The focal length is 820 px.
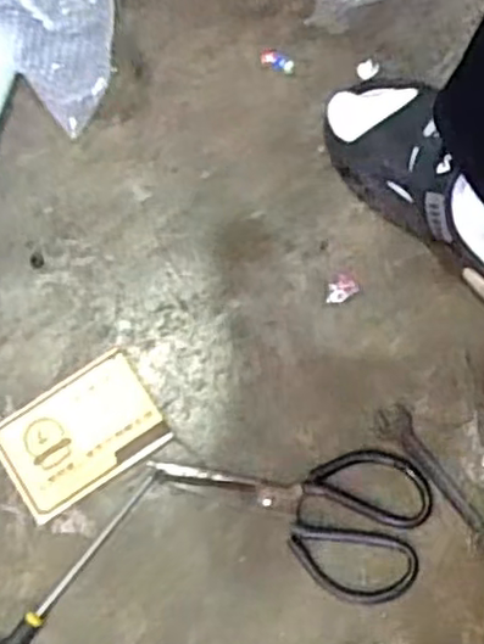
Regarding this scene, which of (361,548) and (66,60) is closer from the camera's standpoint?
(361,548)

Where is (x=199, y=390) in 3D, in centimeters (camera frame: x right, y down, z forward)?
(-3.6, 5.8, 69.6)

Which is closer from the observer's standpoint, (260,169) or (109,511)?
(109,511)

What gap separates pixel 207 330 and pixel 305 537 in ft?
0.633

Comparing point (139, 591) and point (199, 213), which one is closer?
point (139, 591)

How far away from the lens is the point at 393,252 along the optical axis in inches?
28.28

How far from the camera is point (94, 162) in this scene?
756 millimetres

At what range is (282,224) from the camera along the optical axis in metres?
0.729

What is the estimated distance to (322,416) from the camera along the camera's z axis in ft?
2.231

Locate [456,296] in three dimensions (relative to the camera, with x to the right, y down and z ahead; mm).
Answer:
(187, -22, 702)

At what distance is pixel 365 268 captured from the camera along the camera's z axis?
0.714 m

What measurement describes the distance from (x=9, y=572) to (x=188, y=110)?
1.408 feet

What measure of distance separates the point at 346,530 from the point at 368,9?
0.479 metres

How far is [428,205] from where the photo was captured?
2.091 ft

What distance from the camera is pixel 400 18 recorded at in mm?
768

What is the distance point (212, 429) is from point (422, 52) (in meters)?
0.396

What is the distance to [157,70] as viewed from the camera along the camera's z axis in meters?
0.776

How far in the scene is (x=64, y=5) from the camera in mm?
694

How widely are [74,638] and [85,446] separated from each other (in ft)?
0.498

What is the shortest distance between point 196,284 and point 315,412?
15.3 centimetres

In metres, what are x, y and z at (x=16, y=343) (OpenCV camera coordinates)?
(-0.191, 0.019, 0.713)
